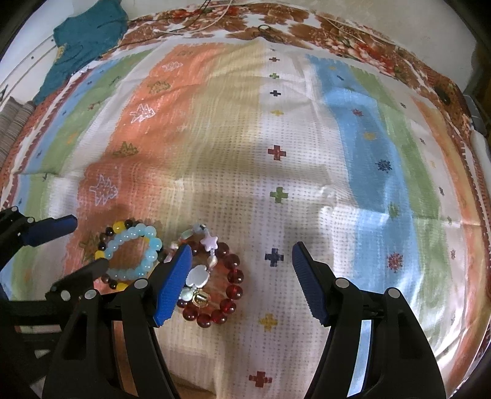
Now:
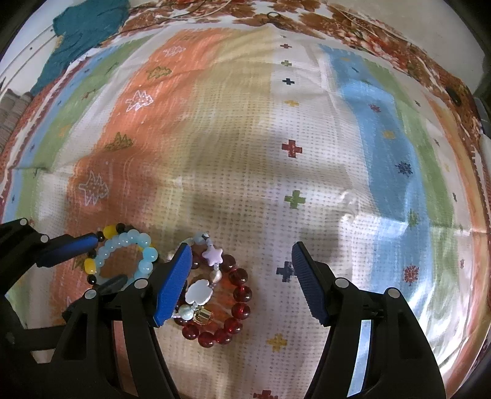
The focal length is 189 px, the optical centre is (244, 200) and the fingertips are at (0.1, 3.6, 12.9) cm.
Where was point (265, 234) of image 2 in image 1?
[254, 224]
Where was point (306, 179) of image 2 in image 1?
[288, 177]
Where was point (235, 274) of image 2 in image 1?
[229, 259]
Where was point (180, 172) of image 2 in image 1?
[182, 174]
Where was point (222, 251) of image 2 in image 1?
[217, 238]
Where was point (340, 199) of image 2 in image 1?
[319, 193]
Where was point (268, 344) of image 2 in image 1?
[260, 324]
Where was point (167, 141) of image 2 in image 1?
[170, 148]
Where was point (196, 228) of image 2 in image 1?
[195, 221]
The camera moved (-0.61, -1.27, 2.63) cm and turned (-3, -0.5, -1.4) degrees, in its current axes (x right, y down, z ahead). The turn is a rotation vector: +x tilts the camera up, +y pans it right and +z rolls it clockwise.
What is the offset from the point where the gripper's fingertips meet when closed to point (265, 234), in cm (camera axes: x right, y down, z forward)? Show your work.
In image 1: (254, 224)
Lens distortion: small
Without the rotation = (254, 224) rotated by (3, 0.5, 1.4) degrees = (255, 214)
Parallax in y = 214 − 234 = -20 px
Pixels from centre = 214 − 200 = 14 px
Depth = (focal length × move down − pixels from centre × move ahead) ÷ parallax = (189 × (-1.27) − 14 × 2.63) ÷ (-20) = (-240.03 − 36.82) ÷ (-20) = -276.85 ÷ (-20) = 13.8 cm
Right of the camera = (x − centre x) × depth ÷ focal length = (265 − 244) × 13.8 ÷ 189 = 1.5 cm
Down from the camera = (y − centre y) × depth ÷ focal length = (234 − 200) × 13.8 ÷ 189 = 2.5 cm
Offset = (right, down, depth) − fingertips = (1.5, 2.5, 13.8) − (0.1, 3.6, 12.9) = (1.4, -1.1, 0.9) cm
Would the fingertips close on that exact spot? maybe
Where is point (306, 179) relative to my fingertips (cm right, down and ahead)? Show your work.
In image 1: (288, 177)
Lens distortion: small
Without the rotation = (288, 177) rotated by (3, 0.5, 1.4) degrees = (291, 168)
Parallax in x = 291 − 306 = -15 px
Pixels from centre = 291 − 244 = 47 px
Depth = (focal length × move right − pixels from centre × move ahead) ÷ parallax = (189 × (-0.61) − 47 × 2.63) ÷ (-15) = (-115.29 − 123.61) ÷ (-15) = -238.9 ÷ (-15) = 15.9 cm
Right of the camera ≈ 5.4 cm
Down from the camera ≈ -1.9 cm
Offset = (right, down, depth) − fingertips = (5.4, -1.9, 15.9) − (0.1, 3.6, 12.9) = (5.3, -5.5, 3.0) cm
Would the fingertips close on that exact spot? no
